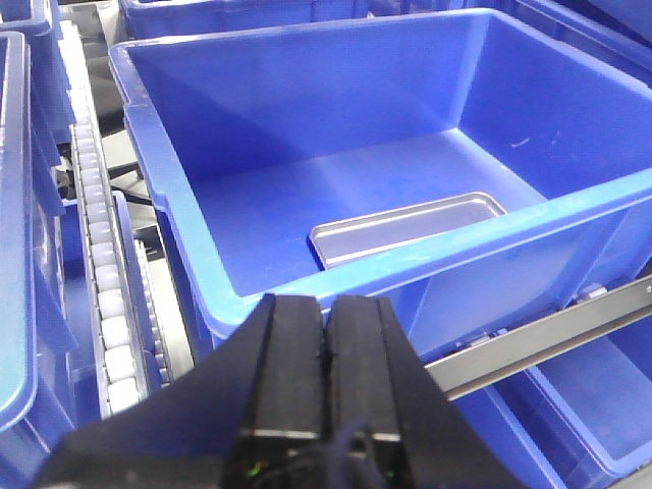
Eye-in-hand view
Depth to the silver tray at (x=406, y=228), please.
54.9 centimeters

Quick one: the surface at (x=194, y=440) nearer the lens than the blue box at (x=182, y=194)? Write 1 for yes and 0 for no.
1

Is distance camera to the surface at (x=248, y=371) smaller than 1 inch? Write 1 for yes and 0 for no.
0

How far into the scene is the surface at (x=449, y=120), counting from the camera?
72.4 centimeters

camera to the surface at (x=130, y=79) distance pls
44.1 centimeters

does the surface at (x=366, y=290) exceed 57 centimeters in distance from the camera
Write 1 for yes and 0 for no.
0

